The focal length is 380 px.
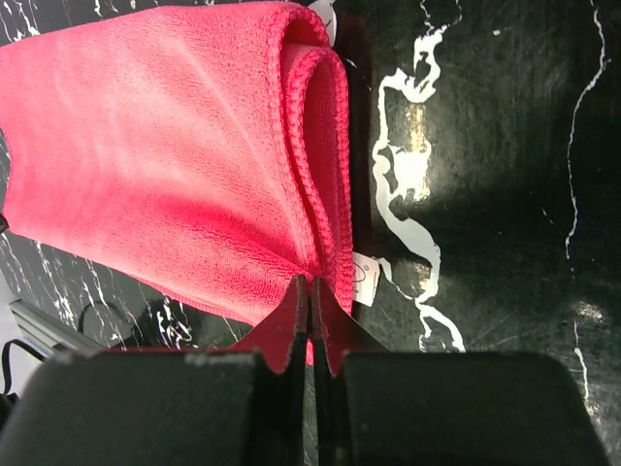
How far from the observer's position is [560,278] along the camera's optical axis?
0.398ft

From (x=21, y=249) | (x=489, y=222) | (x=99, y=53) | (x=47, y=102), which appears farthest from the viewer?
(x=21, y=249)

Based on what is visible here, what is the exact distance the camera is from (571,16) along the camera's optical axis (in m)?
0.098

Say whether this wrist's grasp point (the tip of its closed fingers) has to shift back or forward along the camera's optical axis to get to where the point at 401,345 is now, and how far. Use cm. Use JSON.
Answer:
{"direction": "forward", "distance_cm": 2.1}

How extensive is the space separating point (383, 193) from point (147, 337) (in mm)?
284

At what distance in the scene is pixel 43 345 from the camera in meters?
0.608

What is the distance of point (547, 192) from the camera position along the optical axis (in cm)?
11.5

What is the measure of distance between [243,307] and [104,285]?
25.8cm

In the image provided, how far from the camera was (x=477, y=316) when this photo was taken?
0.470ft

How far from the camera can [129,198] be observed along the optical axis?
8.88 inches

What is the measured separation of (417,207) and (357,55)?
0.059m

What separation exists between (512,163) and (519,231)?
2.3 cm

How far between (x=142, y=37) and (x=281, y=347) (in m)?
0.161

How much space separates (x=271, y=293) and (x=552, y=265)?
0.338 feet

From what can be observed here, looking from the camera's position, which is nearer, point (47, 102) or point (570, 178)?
point (570, 178)

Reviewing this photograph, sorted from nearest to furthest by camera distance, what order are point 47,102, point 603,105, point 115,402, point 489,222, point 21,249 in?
1. point 115,402
2. point 603,105
3. point 489,222
4. point 47,102
5. point 21,249

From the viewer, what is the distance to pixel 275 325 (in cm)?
9.5

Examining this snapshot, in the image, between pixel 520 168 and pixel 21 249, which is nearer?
pixel 520 168

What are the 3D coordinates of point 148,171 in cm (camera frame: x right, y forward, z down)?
(-9.2, 21.0, -3.6)

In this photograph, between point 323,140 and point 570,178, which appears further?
point 323,140

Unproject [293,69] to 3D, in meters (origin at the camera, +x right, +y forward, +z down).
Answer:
(-0.007, 0.124, -0.055)

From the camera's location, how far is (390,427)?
0.099ft

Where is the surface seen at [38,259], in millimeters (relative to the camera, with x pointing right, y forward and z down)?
(-344, 468, 28)

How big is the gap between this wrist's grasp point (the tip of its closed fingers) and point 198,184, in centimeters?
8.0

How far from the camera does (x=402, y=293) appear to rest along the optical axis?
0.160 meters

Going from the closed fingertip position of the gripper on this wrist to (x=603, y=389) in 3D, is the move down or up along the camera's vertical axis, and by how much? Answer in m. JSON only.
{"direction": "down", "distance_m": 0.031}

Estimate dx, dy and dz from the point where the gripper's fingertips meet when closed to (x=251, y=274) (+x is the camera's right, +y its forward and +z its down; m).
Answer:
(-0.025, 0.016, -0.003)
